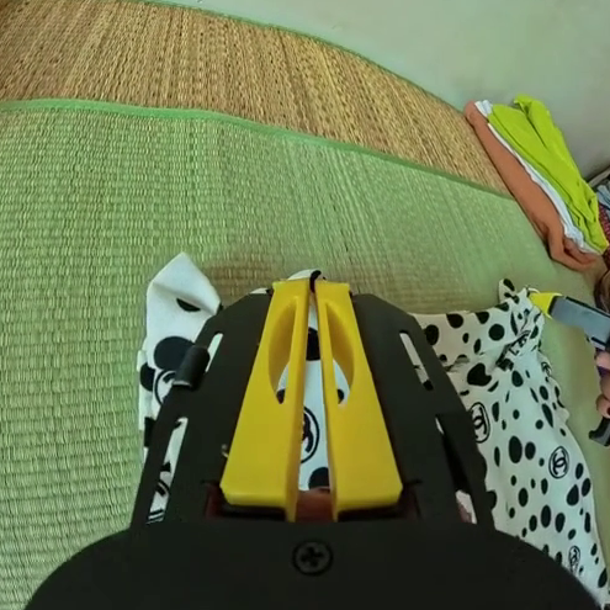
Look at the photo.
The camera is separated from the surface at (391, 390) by 82 mm.
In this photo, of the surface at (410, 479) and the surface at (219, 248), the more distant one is the surface at (219, 248).
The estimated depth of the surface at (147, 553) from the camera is 47 mm.
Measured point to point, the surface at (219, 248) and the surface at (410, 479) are 203 mm apart.
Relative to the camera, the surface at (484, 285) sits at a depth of 381 mm.
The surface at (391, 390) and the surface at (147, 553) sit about 64 mm from each other.
